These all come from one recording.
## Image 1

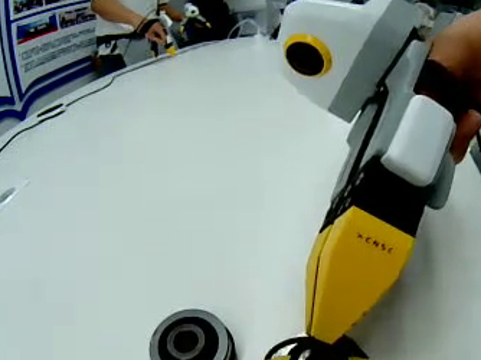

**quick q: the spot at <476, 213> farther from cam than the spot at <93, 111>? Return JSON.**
{"result": false}

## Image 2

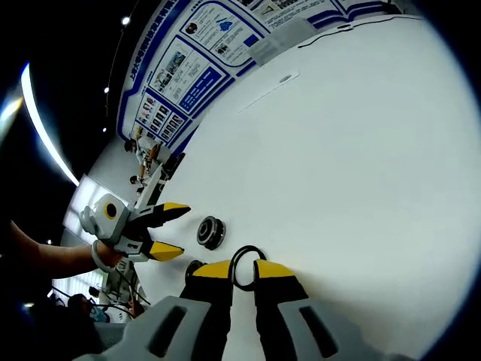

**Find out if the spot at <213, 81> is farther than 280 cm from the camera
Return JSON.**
{"result": false}

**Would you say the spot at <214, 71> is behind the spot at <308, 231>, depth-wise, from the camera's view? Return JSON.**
{"result": true}

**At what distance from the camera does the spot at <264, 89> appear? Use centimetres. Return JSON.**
{"result_cm": 41.6}

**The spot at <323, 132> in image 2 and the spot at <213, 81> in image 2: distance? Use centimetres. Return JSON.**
{"result_cm": 238.1}

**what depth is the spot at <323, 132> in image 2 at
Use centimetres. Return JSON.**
{"result_cm": 16.1}

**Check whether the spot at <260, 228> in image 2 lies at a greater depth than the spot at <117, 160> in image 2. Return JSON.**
{"result": false}

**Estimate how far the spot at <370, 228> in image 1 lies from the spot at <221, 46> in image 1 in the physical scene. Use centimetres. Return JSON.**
{"result_cm": 130.7}

